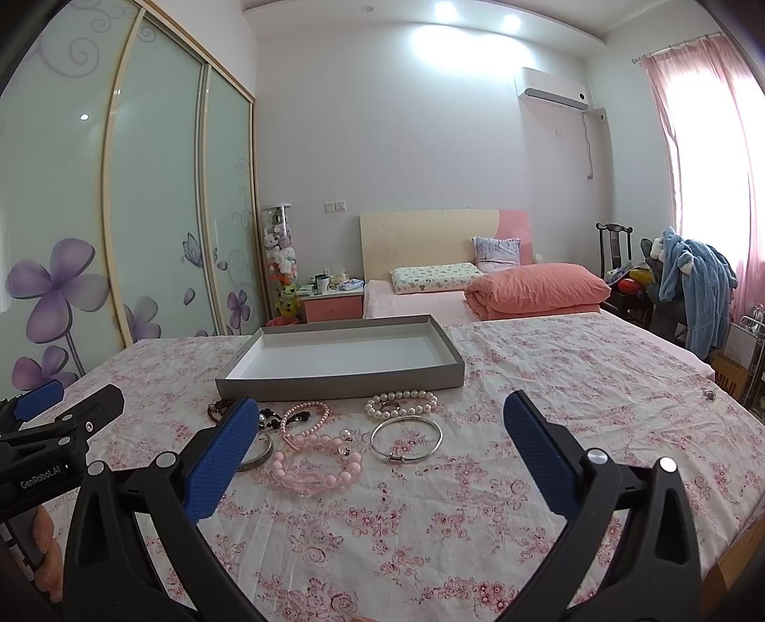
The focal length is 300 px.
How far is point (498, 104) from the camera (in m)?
2.053
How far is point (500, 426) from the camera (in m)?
0.274
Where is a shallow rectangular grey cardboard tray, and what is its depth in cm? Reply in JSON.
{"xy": [450, 374], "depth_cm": 34.8}
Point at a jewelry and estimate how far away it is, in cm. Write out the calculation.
Location: (383, 406)
Edge pixels: (365, 409), (437, 398)
Size in the image = √((437 - 365)² + (409 - 398)²) = 73 px
Physical size ≈ 8.3 cm
Depth = focal length · physical size / size in the image = 300 · 8.3 / 73 = 34.1 cm
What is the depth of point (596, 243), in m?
2.416
